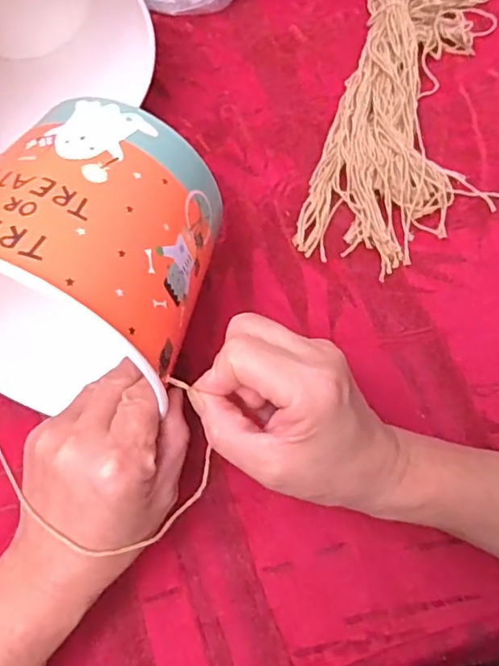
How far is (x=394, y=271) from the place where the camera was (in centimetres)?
40.9

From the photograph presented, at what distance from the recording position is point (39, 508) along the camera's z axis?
0.271m

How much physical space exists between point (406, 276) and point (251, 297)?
0.374 ft

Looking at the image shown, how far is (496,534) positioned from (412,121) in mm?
320

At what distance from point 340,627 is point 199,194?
0.255m

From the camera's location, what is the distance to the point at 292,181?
44.6 centimetres

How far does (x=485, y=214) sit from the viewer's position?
432 mm

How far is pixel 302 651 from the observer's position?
12.06 inches

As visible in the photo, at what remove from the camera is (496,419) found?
367mm

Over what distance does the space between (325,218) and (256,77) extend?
0.168 m

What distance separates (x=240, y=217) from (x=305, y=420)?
215 millimetres

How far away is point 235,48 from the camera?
51.5 centimetres

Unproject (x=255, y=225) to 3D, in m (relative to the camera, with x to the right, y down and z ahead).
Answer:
(0.004, -0.082, 0.425)

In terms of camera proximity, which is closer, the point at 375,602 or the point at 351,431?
the point at 351,431

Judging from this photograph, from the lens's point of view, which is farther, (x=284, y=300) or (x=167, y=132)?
(x=284, y=300)

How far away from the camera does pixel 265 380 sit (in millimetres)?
263

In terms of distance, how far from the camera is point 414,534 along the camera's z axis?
1.086 feet

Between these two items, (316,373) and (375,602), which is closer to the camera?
(316,373)

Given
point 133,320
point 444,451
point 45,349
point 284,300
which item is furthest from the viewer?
point 284,300

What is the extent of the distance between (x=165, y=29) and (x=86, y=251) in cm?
36.5

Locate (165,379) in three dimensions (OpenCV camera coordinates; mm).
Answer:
(-44, 24, 287)

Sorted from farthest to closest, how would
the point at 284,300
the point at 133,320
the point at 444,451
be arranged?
the point at 284,300 → the point at 444,451 → the point at 133,320

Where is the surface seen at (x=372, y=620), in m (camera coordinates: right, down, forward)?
(0.068, 0.159, 0.312)
